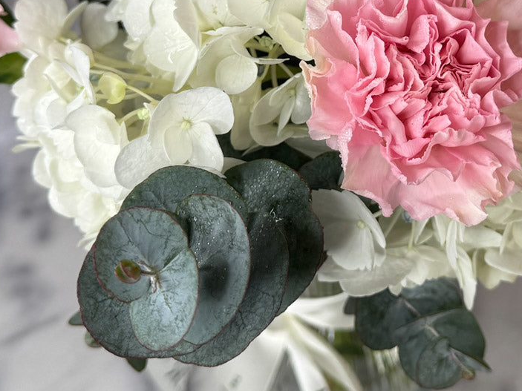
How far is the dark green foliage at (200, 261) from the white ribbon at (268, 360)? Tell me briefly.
Straight line: 157 mm.

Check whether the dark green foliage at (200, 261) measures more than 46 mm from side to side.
yes

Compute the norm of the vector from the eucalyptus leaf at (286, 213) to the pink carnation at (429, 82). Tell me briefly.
Estimated: 64 mm.

